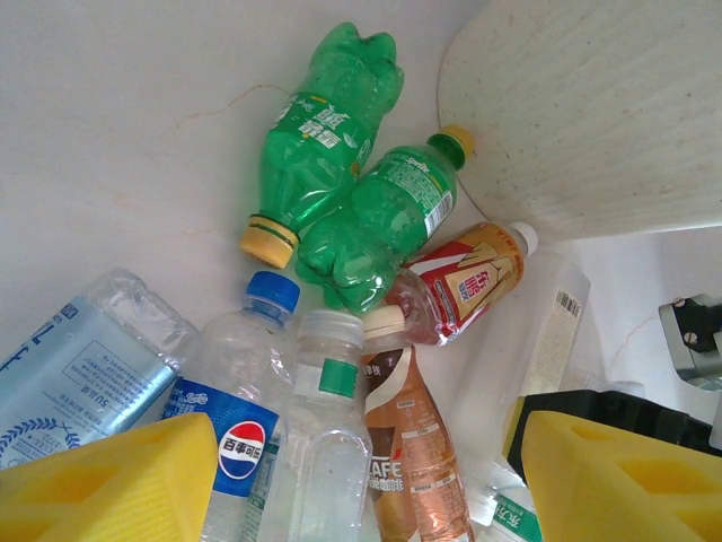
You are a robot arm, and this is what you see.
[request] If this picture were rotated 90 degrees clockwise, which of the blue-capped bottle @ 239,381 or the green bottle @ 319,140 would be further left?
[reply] The blue-capped bottle
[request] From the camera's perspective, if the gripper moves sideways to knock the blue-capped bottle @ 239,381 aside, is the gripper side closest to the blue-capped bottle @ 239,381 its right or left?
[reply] Left
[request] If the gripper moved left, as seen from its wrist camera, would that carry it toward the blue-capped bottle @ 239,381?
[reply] Yes
